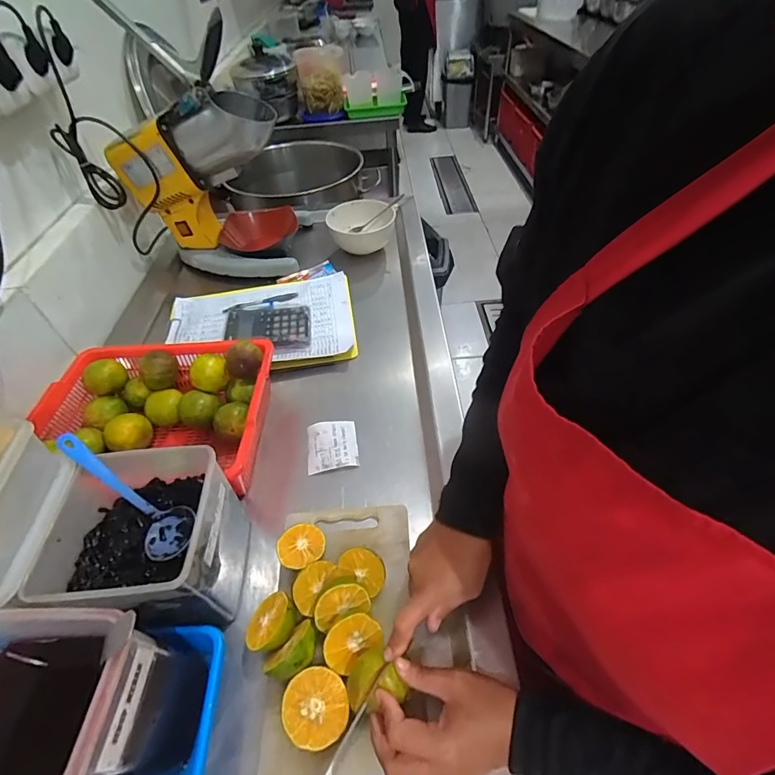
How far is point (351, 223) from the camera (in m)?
0.858
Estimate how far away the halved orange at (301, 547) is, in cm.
47.0
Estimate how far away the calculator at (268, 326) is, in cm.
71.8
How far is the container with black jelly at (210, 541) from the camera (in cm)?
42.5
